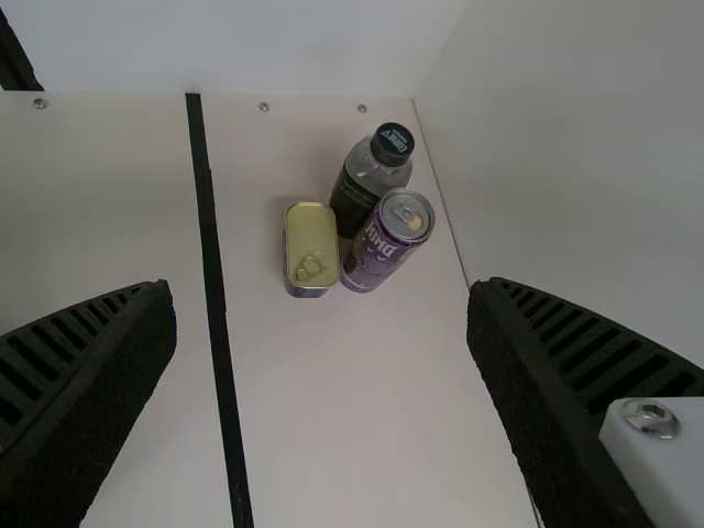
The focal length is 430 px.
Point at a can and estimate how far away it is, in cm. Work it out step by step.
Position in the image: (399, 226)
Endpoints: (364, 227), (407, 257)
Span in pixels = sqrt((407 - 364)^2 + (257 - 227)^2) = 52 px
True span ≈ 5.0 cm
Distance from the camera = focal length * true span / span in pixels = 430 * 5.0 / 52 = 41.3 cm
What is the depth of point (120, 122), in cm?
51.2
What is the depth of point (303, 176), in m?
0.554
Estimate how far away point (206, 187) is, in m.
0.512
